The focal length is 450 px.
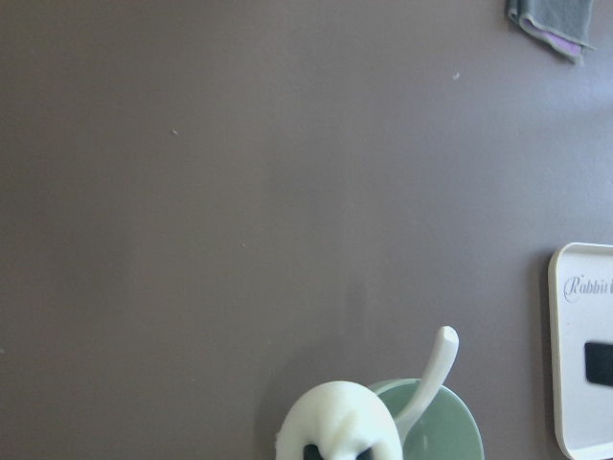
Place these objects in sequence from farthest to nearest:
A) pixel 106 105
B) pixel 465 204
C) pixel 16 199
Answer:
pixel 465 204
pixel 106 105
pixel 16 199

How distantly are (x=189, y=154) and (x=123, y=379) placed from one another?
151 millimetres

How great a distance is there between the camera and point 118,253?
282 millimetres

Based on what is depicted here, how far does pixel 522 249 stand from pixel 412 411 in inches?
8.94

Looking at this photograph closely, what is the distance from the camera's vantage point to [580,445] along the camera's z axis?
1.442ft

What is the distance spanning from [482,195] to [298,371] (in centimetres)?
24.1

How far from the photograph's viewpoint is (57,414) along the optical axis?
258mm

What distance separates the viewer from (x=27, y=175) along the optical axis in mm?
265

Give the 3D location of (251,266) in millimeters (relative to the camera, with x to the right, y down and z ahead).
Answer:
(-40, 24, 318)

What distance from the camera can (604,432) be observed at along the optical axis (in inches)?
17.96

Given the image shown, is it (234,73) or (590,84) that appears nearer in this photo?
(234,73)

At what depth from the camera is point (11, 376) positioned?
25.1 cm

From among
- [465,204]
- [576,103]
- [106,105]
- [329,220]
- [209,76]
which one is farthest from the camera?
[576,103]

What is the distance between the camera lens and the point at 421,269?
1.255 ft

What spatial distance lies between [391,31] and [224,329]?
294mm

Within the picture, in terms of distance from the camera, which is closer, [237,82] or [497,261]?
[237,82]

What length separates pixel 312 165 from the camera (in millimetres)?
349

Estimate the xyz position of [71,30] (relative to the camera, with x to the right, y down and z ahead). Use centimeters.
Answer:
(-15.1, -13.0, 28.5)

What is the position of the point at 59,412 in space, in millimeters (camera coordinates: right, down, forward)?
(-144, 105, 259)

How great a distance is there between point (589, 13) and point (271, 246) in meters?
0.501

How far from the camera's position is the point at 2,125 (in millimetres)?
263

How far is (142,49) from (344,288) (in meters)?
0.225

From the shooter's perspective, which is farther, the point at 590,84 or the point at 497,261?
the point at 590,84
